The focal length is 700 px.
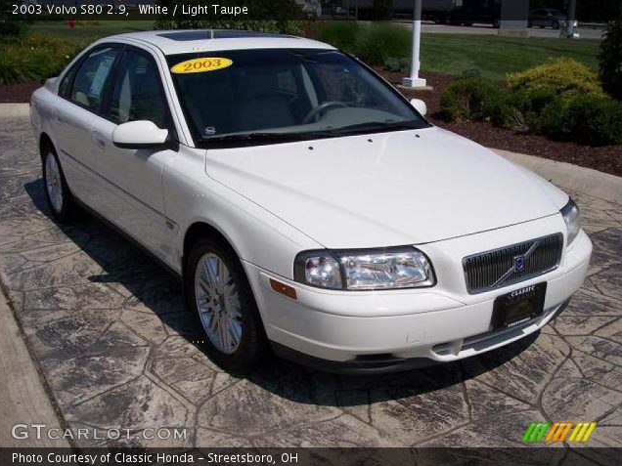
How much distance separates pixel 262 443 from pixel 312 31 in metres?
15.4

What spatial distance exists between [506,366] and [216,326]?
1594 mm

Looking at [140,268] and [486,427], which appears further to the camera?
[140,268]

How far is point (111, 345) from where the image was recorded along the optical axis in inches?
158

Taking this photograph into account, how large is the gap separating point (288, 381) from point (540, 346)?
59.4 inches

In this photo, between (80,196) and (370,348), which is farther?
(80,196)

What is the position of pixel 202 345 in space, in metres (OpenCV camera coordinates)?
(-0.62, 0.64, 3.96)

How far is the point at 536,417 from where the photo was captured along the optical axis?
11.0 feet

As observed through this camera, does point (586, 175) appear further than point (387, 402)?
Yes

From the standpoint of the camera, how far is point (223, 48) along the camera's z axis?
4469 millimetres

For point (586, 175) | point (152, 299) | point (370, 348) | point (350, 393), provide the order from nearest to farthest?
point (370, 348) → point (350, 393) → point (152, 299) → point (586, 175)

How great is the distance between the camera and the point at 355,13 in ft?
149

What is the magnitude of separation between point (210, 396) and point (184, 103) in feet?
5.53

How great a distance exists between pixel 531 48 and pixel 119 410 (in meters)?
23.0

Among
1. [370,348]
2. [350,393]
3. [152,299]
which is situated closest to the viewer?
[370,348]

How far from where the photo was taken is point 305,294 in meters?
3.00

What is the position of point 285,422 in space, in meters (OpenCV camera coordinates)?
(-0.12, 0.90, 3.30)

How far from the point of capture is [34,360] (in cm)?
383

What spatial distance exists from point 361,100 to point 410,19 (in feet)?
142

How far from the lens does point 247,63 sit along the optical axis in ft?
14.4

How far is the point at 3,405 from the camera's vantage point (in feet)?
11.2

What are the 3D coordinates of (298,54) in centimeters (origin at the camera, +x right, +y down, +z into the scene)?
(-8, -121, 471)

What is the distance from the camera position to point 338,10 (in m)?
48.3
